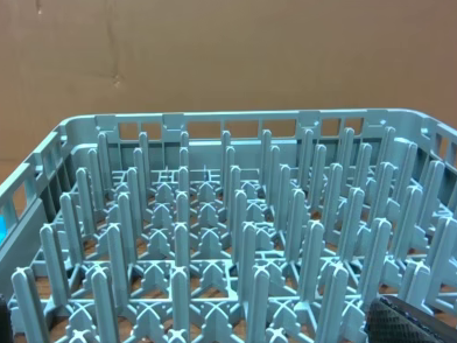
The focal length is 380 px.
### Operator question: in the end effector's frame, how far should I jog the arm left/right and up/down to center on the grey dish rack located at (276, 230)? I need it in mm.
Right 94mm / down 156mm

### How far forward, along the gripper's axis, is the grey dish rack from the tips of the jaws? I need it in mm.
281mm

